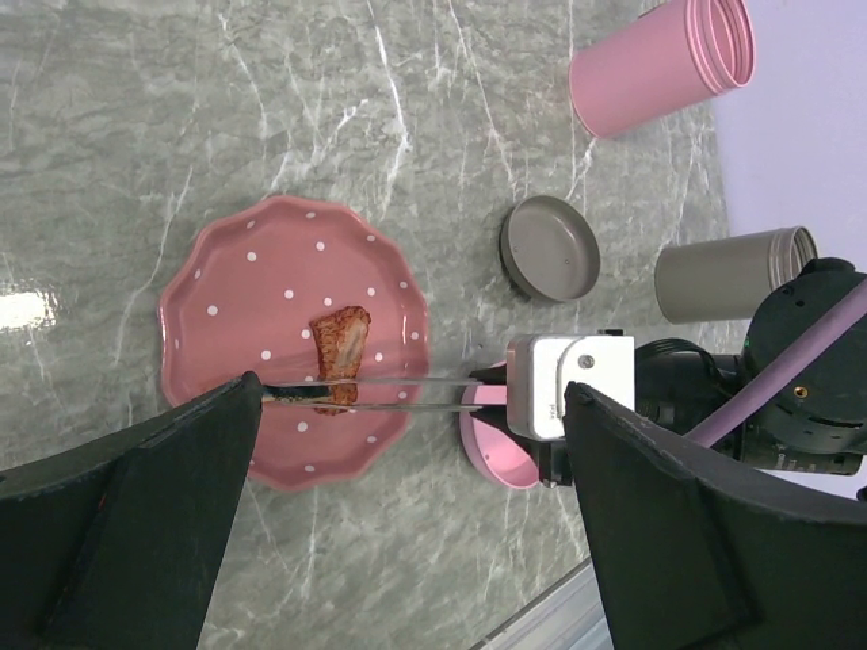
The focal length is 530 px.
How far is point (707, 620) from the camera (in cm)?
7.3
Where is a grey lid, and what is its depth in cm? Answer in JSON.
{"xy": [549, 247], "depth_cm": 54.2}
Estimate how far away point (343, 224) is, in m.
0.385
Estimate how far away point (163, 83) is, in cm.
33.0
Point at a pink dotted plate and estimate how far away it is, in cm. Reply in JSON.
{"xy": [272, 267], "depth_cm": 35.8}
